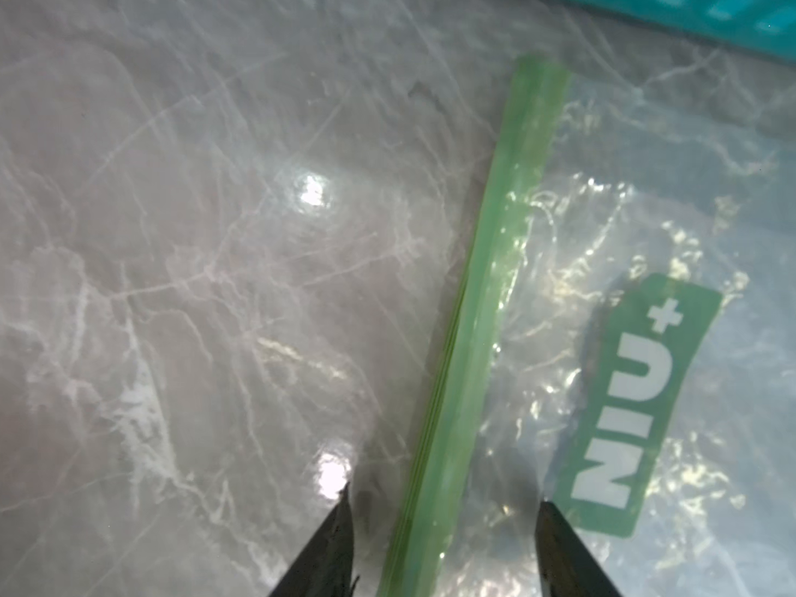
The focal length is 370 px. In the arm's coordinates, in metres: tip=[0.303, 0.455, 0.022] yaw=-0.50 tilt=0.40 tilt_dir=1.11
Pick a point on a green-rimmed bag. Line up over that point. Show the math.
Green-rimmed bag: at (713, 371)
Going straight down, the gripper lands at: (448, 512)
Gap right in the picture ≈ 0.070 m
Gap up in the picture ≈ 0.036 m
Picture right, in the arm's axes = (cos(yaw), sin(yaw)) = (cos(-0.50), sin(-0.50)) = (0.878, -0.479)
Picture up, in the arm's axes = (-sin(yaw), cos(yaw)) = (0.479, 0.878)
Move = gap right × picture right + gap up × picture up = 0.070 × (0.878, -0.479) + 0.036 × (0.479, 0.878) = (0.079, -0.002) m
New position = tip + move = (0.303, 0.455) + (0.079, -0.002) = (0.382, 0.453) m
Distance to move = √(0.079² + (-0.002)²) = 0.079 m
Lined up before moving (within 0.02 m)? 0.079 ≥ 0.02, so no
